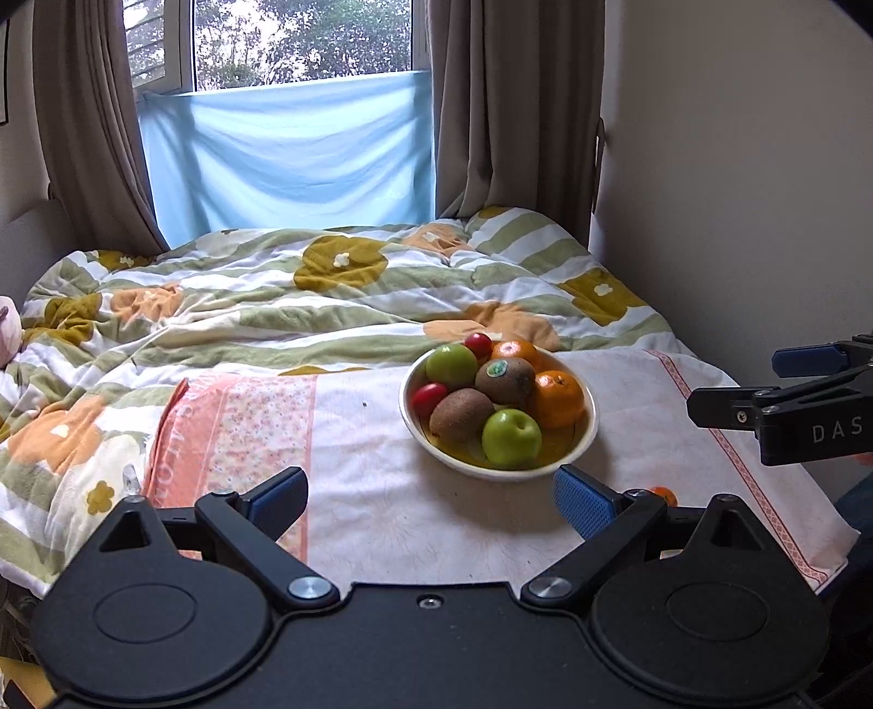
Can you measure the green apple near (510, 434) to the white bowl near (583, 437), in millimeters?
84 mm
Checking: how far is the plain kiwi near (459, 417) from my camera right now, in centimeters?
36.2 cm
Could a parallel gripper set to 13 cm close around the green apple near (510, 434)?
Yes
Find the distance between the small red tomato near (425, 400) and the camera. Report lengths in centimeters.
39.8 cm
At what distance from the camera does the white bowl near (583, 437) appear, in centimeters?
36.4 cm
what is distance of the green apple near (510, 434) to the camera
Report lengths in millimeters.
334 mm
